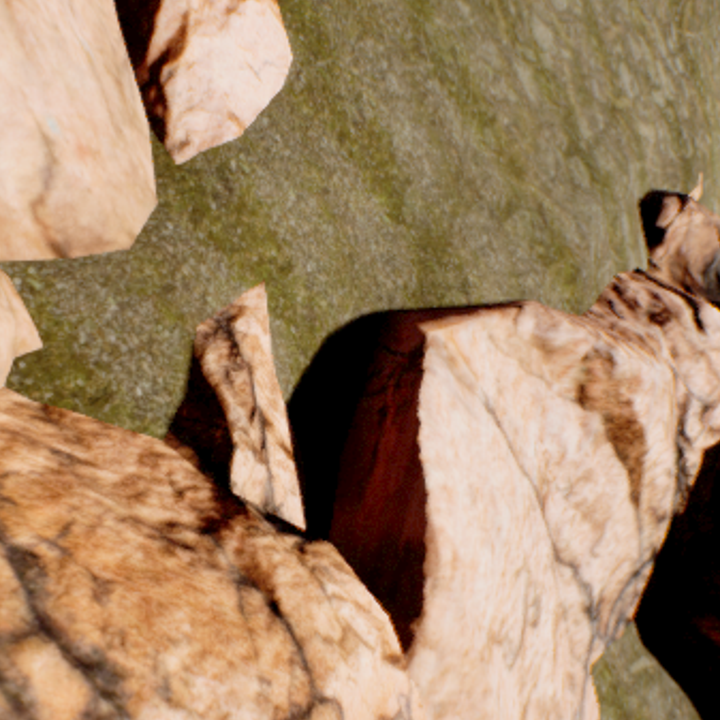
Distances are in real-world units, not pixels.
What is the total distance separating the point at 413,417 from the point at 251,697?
13.6 feet

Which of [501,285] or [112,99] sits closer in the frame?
[112,99]

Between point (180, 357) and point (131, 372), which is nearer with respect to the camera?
point (131, 372)

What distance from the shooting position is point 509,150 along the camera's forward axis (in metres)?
12.8

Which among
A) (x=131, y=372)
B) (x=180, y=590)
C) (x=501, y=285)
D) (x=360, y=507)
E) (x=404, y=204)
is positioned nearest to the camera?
(x=180, y=590)

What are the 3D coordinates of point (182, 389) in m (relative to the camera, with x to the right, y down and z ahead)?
(-1.78, 0.31, 6.59)

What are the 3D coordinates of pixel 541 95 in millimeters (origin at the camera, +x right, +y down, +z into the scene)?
(3344, -5003, 14399)

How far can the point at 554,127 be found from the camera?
14.4 meters

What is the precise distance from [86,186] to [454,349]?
4674 mm

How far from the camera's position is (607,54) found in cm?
1729

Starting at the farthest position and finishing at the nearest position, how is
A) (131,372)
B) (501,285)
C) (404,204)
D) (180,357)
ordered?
1. (501,285)
2. (404,204)
3. (180,357)
4. (131,372)

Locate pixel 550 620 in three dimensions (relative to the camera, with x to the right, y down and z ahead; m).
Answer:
(2.79, 3.96, 10.41)

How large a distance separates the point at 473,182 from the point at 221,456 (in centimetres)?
734

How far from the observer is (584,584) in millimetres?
11568

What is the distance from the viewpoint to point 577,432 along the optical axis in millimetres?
11380

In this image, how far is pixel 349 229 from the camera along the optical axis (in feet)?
30.8

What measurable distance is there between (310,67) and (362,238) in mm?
2450

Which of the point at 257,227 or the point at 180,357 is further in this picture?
the point at 257,227

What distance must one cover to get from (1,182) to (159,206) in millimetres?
1720

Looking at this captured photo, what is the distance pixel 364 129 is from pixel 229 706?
8.42m

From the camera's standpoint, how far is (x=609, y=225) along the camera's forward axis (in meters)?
15.2

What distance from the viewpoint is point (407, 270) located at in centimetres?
1001

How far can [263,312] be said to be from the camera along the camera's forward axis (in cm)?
769
